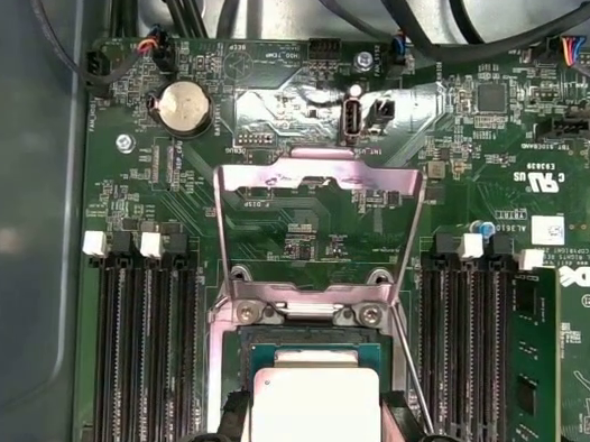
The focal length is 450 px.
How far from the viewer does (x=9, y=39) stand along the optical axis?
13.1 centimetres

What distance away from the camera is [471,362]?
0.17 metres

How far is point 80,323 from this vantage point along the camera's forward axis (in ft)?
0.56

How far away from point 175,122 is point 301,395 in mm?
111

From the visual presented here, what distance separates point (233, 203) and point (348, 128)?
53mm

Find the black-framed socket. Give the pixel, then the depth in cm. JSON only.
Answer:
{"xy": [314, 341], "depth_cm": 16.0}

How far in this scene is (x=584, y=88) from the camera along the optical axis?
181 millimetres

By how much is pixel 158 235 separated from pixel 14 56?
0.07m

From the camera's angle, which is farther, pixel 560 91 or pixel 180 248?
pixel 560 91

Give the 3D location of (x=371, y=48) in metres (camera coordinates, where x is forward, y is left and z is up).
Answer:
(0.181, -0.031, 0.070)

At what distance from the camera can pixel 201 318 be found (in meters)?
0.17

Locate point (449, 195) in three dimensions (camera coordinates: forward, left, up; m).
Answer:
(0.178, -0.061, 0.010)

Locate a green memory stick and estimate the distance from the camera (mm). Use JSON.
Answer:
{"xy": [533, 369], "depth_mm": 153}

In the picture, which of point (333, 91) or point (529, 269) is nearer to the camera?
point (529, 269)

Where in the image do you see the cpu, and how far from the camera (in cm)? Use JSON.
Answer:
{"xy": [314, 421], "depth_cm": 14.7}

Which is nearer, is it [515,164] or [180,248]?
[180,248]

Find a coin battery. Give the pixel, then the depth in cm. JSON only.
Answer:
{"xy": [185, 109], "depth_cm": 17.2}

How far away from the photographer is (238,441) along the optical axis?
11.4 cm

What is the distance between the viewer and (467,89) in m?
0.18

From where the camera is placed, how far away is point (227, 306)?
17.1 centimetres

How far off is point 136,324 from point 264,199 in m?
0.07
